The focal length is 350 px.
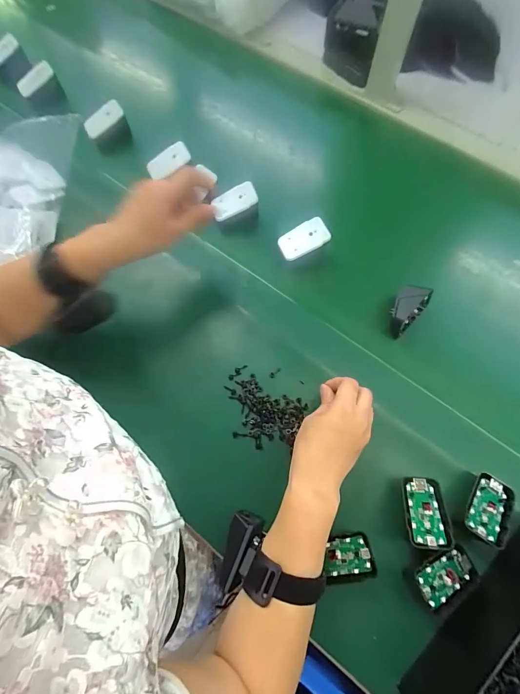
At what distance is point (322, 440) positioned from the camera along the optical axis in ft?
1.08

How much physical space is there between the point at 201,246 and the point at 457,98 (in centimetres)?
55.8

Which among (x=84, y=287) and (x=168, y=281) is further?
(x=168, y=281)

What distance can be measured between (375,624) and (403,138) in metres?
0.69

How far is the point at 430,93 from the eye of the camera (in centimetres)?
64.1

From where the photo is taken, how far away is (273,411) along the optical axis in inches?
16.89

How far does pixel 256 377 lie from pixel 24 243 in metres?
0.35

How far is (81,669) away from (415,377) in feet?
2.18

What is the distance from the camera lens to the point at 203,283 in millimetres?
484

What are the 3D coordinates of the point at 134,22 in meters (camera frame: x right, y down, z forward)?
(-0.246, -0.635, 0.686)

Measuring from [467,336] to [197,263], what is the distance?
0.52 m

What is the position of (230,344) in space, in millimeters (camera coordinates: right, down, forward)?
(-39, -4, 459)

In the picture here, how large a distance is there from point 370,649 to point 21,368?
1.392ft

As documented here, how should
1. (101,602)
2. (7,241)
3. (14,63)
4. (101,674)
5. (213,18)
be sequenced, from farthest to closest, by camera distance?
(213,18) > (14,63) > (7,241) > (101,602) > (101,674)

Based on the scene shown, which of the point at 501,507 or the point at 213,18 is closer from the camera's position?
the point at 501,507

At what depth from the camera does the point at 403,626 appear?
1.182 ft

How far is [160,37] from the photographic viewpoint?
2.244 feet

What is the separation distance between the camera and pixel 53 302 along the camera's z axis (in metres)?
0.37

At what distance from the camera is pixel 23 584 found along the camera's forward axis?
0.17m

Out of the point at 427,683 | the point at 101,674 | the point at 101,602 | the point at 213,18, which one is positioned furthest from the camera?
the point at 213,18

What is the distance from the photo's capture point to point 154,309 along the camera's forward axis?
472 millimetres

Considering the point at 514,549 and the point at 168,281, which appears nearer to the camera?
the point at 514,549

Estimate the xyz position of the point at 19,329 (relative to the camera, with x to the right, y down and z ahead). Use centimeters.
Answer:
(-25.3, -1.8, 36.8)
